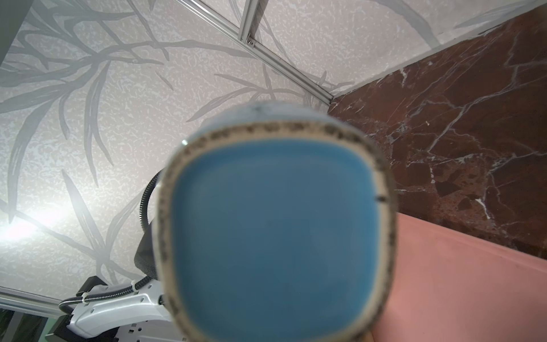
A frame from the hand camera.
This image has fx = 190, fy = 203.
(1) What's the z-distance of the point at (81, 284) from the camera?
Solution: 0.63 m
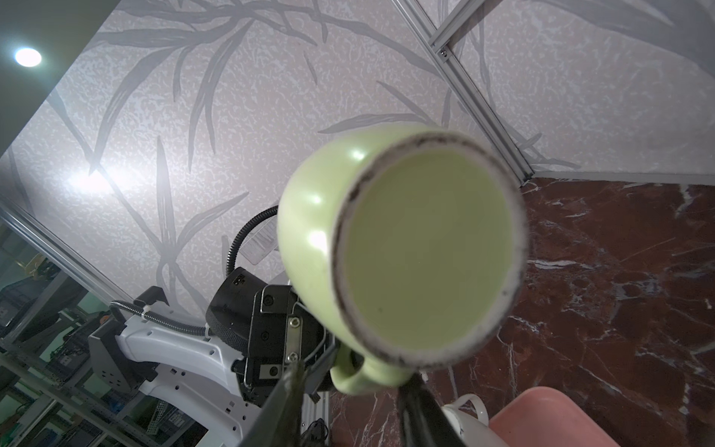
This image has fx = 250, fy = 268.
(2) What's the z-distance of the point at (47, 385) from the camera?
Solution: 1.82 m
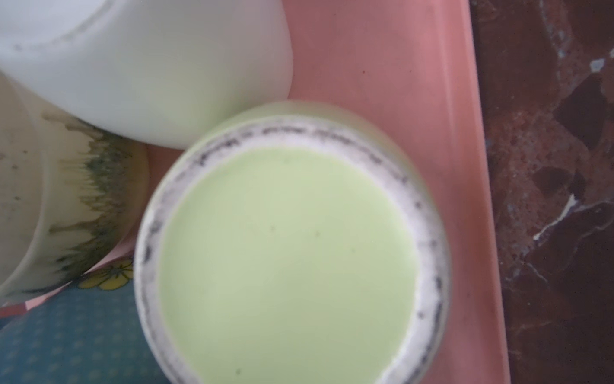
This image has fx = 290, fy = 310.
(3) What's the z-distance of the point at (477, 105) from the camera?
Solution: 0.14 m
